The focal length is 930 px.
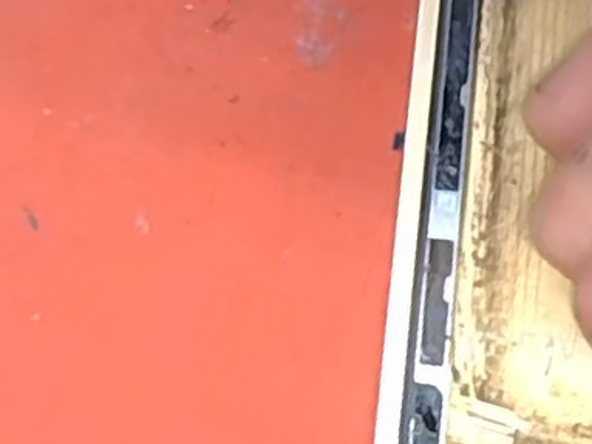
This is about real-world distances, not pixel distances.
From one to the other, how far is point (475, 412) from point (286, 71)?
8.6 cm

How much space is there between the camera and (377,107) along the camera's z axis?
0.211 m

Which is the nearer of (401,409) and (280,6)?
(401,409)

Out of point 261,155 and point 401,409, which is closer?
point 401,409

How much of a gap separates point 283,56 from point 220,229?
0.043 metres

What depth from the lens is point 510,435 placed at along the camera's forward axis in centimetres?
19.1

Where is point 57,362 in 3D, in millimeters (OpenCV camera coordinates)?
(-50, 30, 203)

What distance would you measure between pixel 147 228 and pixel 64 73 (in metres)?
0.042

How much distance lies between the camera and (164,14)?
0.219 meters

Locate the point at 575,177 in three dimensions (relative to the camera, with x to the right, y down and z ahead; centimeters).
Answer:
(4.8, -0.8, 15.7)

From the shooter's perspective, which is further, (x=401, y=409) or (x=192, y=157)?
(x=192, y=157)

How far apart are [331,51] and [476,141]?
0.040 meters

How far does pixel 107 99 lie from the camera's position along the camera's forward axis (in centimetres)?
21.6

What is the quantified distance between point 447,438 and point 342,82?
82mm

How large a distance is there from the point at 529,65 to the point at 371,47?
0.119 feet

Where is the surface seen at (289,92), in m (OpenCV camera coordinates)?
(-0.001, -0.030, 0.213)

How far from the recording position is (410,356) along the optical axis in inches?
7.60

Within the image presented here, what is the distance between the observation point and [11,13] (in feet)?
0.729

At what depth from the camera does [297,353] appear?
20.1 centimetres

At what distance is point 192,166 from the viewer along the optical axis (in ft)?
0.693

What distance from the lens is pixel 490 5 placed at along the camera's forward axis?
0.690ft
